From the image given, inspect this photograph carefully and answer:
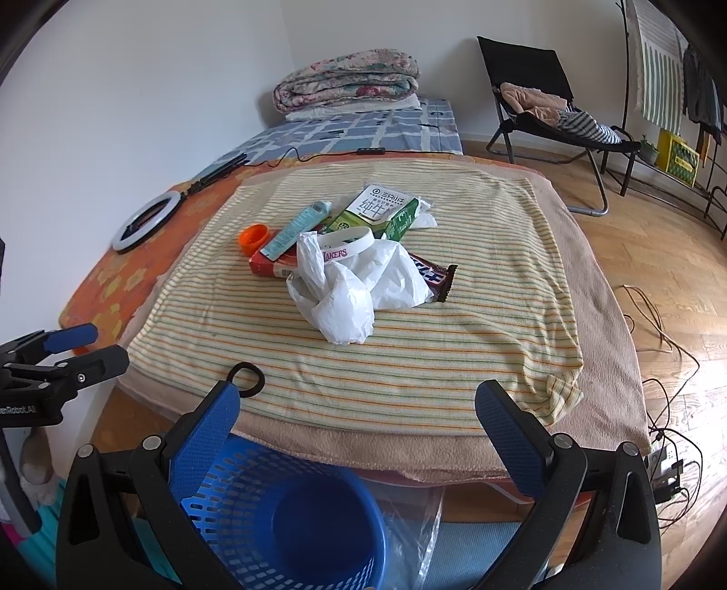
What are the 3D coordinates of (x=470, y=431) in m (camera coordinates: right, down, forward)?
(0.086, 0.100, 0.186)

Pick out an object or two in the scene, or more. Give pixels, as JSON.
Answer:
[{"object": "white wristband", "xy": [348, 241]}]

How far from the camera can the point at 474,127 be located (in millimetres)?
1438

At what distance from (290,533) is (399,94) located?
1.584 meters

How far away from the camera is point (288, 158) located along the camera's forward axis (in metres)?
0.675

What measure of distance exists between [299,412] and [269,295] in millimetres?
146

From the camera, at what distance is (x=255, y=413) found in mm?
221

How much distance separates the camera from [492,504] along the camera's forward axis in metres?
0.350

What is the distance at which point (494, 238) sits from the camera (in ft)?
1.070

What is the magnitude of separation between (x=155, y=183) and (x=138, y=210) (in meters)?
0.156

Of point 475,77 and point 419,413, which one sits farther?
point 475,77

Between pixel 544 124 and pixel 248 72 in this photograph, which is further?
pixel 248 72

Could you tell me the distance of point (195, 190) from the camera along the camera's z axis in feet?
2.126

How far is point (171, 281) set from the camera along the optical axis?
0.354m

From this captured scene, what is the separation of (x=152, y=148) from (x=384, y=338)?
1022mm

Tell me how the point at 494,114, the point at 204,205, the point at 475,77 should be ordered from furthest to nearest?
the point at 494,114, the point at 475,77, the point at 204,205

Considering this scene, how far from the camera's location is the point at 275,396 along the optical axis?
0.230m

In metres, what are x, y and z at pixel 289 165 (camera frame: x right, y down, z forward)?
(-0.170, -0.340, 0.626)
